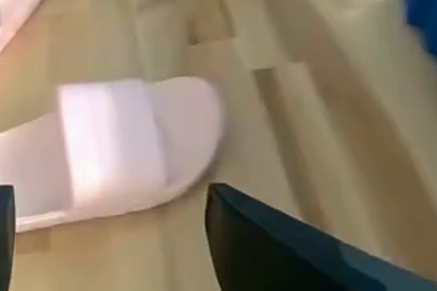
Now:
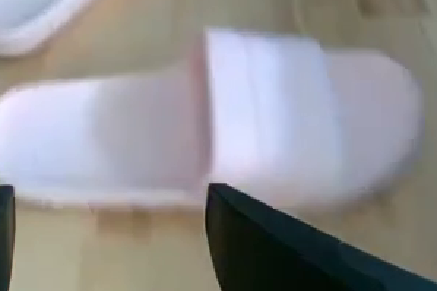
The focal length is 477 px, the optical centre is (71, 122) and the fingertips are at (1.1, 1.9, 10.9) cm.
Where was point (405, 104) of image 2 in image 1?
[212, 113]
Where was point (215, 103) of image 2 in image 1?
[67, 142]
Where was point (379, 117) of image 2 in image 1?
[193, 127]
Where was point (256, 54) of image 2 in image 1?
[95, 97]
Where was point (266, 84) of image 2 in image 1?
[104, 119]
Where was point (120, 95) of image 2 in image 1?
[14, 142]
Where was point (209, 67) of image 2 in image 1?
[62, 114]
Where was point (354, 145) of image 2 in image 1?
[177, 152]
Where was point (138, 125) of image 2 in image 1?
[27, 164]
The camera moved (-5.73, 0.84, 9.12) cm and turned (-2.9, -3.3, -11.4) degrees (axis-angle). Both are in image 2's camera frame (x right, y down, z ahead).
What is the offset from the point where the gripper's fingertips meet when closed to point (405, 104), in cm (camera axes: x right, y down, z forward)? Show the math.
Match in image 1: (212, 113)
Lens distortion: small
Corrected for the turn = (212, 113) rotated by (2.9, 3.3, 11.4) degrees = (244, 120)
Disparity in x = 244 − 405 = -161 px
Pixels from centre = 244 − 71 = 173 px
Depth = (focal length × move right − pixels from centre × move ahead) / disparity = (477 × (-5.73) − 173 × 9.12) / (-161) = (-2733.21 − 1577.76) / (-161) = -4310.97 / (-161) = 26.8 cm
Right of the camera ≈ 19.0 cm
Down from the camera ≈ -1.0 cm
Offset = (right, down, depth) − fingertips = (19.0, -1.0, 26.8) − (1.1, 1.9, 10.9) = (17.9, -2.9, 15.9) cm
Between the fingers? no
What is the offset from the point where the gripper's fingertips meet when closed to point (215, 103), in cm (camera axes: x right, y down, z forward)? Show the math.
Match in image 1: (67, 142)
Lens distortion: small
Corrected for the turn = (67, 142) rotated by (2.9, 3.3, 11.4) degrees = (93, 120)
Disparity in x = 93 − 215 = -122 px
Pixels from centre = 93 − 71 = 22 px
Depth = (focal length × move right − pixels from centre × move ahead) / disparity = (477 × (-5.73) − 22 × 9.12) / (-122) = (-2733.21 − 200.64) / (-122) = -2933.85 / (-122) = 24.0 cm
Right of the camera = (x − centre x) × depth / focal length = (215 − 71) × 24.0 / 477 = 7.2 cm
Down from the camera = (y − centre y) × depth / focal length = (103 − 122) × 24.0 / 477 = -1.0 cm
Offset = (right, down, depth) − fingertips = (7.2, -1.0, 24.0) − (1.1, 1.9, 10.9) = (6.1, -2.9, 13.1) cm
Between the fingers? no
